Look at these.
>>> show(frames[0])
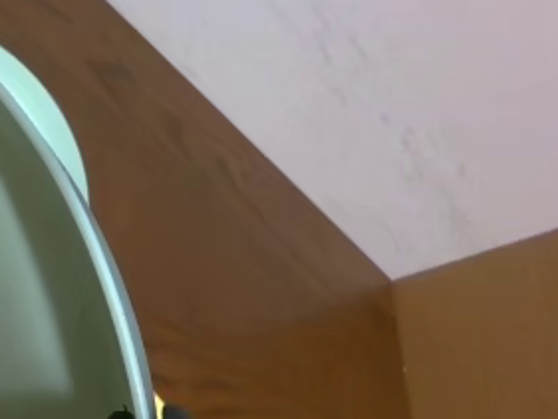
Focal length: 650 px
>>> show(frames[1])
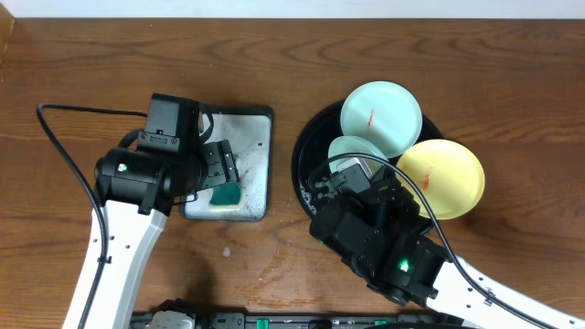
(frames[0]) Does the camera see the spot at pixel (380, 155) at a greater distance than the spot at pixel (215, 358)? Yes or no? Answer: Yes.
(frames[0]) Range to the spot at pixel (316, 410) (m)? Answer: Close to 0.635 m.
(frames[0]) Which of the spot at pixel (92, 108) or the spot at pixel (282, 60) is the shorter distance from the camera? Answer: Pretty sure it's the spot at pixel (92, 108).
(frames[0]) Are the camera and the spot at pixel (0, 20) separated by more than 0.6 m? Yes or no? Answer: No.
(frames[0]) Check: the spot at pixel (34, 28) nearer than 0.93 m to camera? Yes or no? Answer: Yes.
